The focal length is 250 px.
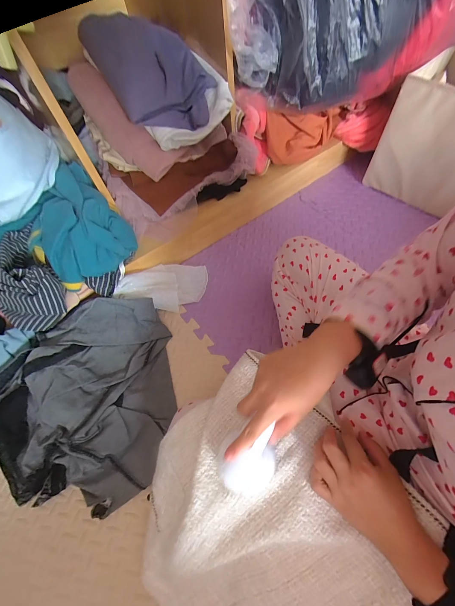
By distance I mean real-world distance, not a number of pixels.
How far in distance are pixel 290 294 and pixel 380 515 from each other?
1.301 feet

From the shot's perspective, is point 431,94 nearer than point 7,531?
No

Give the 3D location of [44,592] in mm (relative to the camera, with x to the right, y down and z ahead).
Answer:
(-326, 523, 398)

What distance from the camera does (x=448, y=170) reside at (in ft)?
2.311

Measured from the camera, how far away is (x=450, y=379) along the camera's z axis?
0.663ft

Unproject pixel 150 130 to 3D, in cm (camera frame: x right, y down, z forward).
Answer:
(-17.4, -38.8, 63.0)

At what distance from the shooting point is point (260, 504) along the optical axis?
1.006 ft

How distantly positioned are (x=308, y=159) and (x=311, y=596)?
103.4cm

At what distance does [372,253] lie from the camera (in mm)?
726

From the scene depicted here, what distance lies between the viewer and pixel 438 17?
625 mm

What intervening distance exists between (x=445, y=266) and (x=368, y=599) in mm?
419

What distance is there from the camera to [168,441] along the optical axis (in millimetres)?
399

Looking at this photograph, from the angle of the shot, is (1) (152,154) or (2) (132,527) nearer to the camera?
(2) (132,527)

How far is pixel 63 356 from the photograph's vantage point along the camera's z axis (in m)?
0.552

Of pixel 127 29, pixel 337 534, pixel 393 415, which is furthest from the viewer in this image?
pixel 127 29

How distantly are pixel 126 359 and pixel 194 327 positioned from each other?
0.187 metres

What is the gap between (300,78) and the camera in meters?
0.641

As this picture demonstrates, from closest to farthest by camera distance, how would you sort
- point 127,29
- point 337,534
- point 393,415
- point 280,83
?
point 337,534, point 393,415, point 127,29, point 280,83

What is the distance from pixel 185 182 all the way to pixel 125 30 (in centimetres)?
29.3

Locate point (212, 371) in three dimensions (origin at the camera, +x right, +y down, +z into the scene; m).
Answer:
(-0.033, 0.176, 0.595)

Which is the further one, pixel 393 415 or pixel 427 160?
pixel 427 160

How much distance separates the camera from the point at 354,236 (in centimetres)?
80.4

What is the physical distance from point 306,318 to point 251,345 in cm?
17.0
